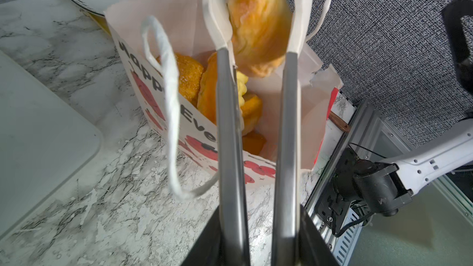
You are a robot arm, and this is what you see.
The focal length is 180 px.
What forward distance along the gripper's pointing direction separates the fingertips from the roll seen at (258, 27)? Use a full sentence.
Along the gripper's pointing direction, the roll seen at (258, 27) lies ahead of the fingertips by 2.3 inches.
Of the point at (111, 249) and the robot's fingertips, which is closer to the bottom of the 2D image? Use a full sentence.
The point at (111, 249) is nearer the bottom of the 2D image than the robot's fingertips.
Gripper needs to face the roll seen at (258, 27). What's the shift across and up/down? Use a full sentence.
Lining the jaws up with the roll seen at (258, 27) requires a translation of 0.0 inches to the right and 3.1 inches up.
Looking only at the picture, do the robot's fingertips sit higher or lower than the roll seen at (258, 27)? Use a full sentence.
The robot's fingertips are lower in the picture.
